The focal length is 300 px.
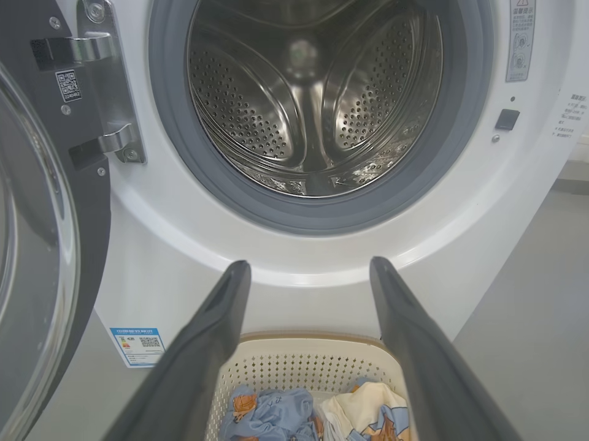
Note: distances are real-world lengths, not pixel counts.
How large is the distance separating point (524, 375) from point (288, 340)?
0.46 m

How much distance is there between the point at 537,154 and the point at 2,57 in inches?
17.84

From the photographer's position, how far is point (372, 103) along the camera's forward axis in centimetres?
55.1

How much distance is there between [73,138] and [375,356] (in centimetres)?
44.0

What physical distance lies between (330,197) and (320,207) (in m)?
0.02

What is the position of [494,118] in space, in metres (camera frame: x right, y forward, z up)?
(0.211, 0.296, 0.108)

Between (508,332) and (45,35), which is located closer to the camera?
(45,35)

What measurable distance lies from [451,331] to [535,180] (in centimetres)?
30.4

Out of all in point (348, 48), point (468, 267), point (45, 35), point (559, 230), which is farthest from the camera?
point (559, 230)

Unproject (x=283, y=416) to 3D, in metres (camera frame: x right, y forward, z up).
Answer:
(-0.014, 0.392, -0.253)

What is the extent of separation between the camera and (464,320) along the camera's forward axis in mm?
499

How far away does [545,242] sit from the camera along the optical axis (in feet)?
2.82

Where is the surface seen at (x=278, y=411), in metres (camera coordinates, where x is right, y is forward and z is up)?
(-0.021, 0.396, -0.248)

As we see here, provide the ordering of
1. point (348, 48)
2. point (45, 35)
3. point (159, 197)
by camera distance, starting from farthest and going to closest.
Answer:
point (348, 48), point (159, 197), point (45, 35)

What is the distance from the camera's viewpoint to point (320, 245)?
39.1 centimetres

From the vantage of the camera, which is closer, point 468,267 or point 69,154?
point 69,154

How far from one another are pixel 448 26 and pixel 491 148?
139 millimetres

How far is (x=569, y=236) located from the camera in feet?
2.91

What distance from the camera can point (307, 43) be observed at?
51.1 cm

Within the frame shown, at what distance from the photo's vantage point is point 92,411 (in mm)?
471

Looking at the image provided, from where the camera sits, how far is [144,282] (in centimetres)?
38.1

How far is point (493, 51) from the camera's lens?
10.12 inches

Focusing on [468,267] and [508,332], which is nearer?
[468,267]
